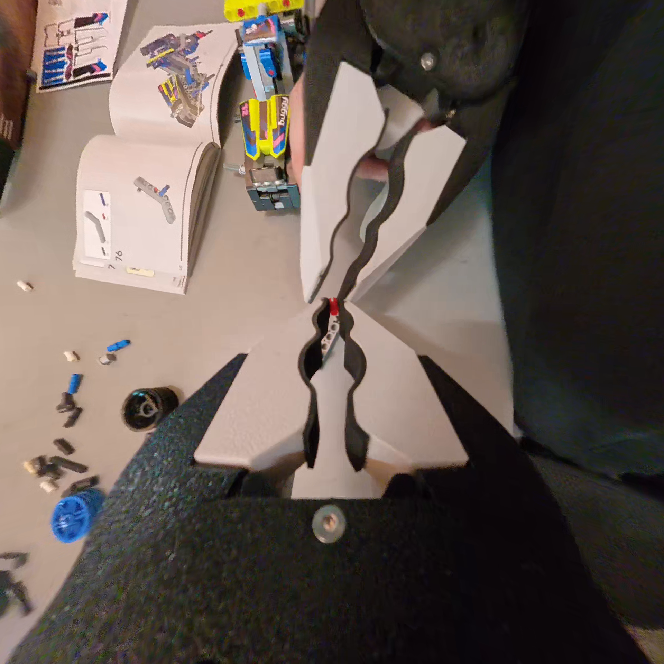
Checking: how far is the open instruction booklet at (x=144, y=201) from my camera right now?
(A) 4 inches
(B) 18 inches
(C) 9 inches
(D) 2 inches
C
Okay, the partly built model car at (x=267, y=118) versus the spot at pixel (x=444, y=191): which one's closer to the camera?
(A) the partly built model car at (x=267, y=118)
(B) the spot at pixel (x=444, y=191)
B
Can you measure the table at (x=233, y=323) to the open instruction booklet at (x=144, y=201)?
(A) 9 inches
(B) 16 inches
(C) 5 inches
(D) 29 inches
C
How far back from the lens is the spot at pixel (x=522, y=27)?
(A) 5 inches
(B) 2 inches
A
Which is farther away in this picture, the spot at pixel (x=297, y=159) or the table at (x=233, y=323)?
(A) the spot at pixel (x=297, y=159)
(B) the table at (x=233, y=323)
B
